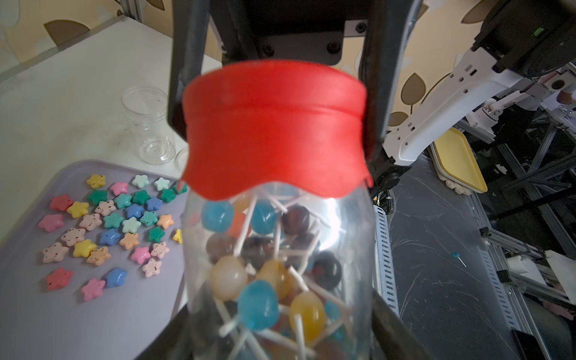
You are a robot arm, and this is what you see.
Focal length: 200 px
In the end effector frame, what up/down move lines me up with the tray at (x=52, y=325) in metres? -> Down 0.162 metres.
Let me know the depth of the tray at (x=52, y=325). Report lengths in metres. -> 0.236 metres.
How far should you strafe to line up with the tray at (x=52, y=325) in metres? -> Left 0.276 metres.
